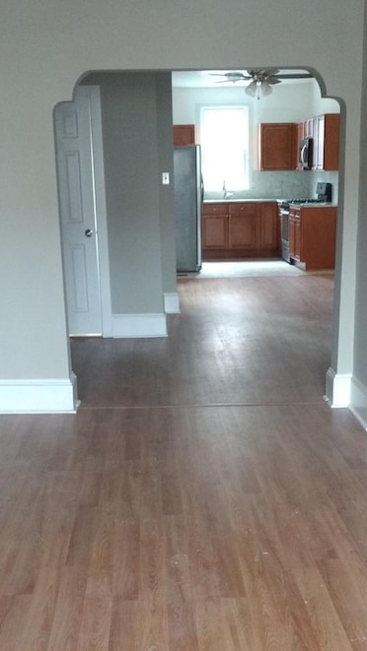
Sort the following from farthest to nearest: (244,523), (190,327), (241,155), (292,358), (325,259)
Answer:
(241,155), (325,259), (190,327), (292,358), (244,523)

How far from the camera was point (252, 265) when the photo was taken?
482 inches

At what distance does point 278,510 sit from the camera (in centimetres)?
347

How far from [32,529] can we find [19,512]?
21 cm

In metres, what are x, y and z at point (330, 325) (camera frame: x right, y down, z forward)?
(1.39, 0.00, 7.66)

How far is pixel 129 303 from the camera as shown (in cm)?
738

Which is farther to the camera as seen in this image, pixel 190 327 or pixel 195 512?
pixel 190 327

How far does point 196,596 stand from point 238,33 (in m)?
3.17

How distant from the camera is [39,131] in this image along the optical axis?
186 inches

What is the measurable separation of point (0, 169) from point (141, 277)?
2683mm

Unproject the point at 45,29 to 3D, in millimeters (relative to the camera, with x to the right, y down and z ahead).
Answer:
(-746, -1601, 4597)

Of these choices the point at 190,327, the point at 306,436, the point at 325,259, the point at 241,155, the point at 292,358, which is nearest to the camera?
the point at 306,436

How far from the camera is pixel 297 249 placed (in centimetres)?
1149

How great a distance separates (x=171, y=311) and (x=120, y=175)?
1.79 metres

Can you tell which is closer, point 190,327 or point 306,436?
point 306,436

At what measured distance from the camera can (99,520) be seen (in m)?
3.40

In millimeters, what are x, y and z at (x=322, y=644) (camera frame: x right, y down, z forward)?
(434, 998, 2433)

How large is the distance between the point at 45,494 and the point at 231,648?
5.01ft

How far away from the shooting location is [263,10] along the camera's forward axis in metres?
4.60

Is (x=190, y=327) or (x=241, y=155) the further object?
(x=241, y=155)

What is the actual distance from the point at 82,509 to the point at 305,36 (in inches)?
113

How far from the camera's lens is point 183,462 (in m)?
4.09

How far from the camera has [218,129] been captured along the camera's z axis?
1318 cm
